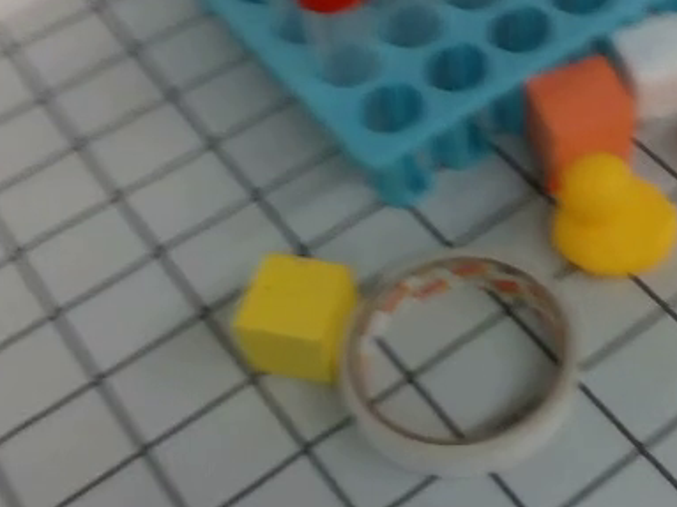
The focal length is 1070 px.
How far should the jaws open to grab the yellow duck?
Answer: Close to 4.9 cm.
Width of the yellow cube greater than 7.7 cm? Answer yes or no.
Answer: No
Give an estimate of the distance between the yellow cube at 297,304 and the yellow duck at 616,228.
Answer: Estimated: 12.3 cm.
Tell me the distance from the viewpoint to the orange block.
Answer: About 42.8 cm.
